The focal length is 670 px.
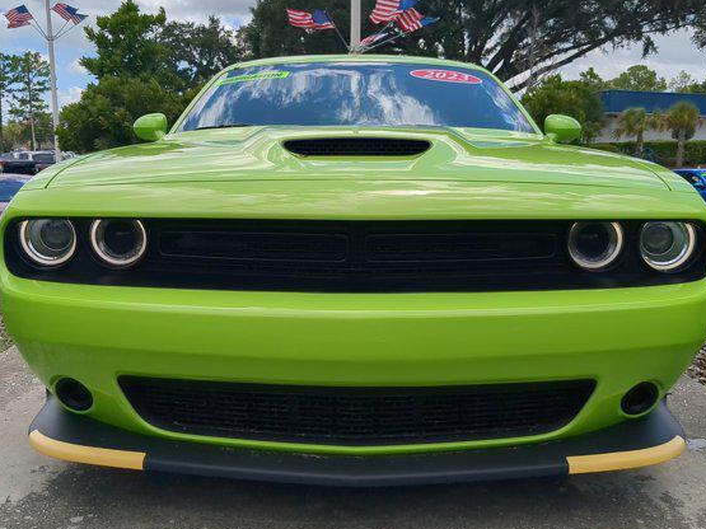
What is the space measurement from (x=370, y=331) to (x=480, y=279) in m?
0.37

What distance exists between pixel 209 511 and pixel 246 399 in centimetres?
46

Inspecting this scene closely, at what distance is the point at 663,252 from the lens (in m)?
2.00

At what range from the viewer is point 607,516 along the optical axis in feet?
7.04

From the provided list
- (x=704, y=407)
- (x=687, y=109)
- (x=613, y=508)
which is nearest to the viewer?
(x=613, y=508)

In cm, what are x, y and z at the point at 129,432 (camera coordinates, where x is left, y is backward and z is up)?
(68, -203, -51)

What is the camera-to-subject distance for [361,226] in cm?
184

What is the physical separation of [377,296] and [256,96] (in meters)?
1.86

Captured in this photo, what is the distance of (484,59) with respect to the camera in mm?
29608

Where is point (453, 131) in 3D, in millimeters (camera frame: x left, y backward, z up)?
(-403, -2665, 534)

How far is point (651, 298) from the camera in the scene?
6.19 feet

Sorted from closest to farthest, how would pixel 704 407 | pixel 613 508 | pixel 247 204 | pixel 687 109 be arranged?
pixel 247 204
pixel 613 508
pixel 704 407
pixel 687 109

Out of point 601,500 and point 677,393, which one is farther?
point 677,393

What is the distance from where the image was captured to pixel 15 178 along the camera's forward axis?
12501 mm

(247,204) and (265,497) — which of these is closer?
(247,204)

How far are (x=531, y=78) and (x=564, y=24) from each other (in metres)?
2.40

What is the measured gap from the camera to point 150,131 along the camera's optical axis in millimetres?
3172

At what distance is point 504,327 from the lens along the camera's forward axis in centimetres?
177

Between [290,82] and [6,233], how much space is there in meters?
1.79

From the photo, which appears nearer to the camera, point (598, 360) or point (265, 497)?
point (598, 360)

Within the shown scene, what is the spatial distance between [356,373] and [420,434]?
1.06 ft

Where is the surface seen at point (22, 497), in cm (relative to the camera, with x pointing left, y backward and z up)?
(112, -226, -79)

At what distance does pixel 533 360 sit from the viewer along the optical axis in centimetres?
181
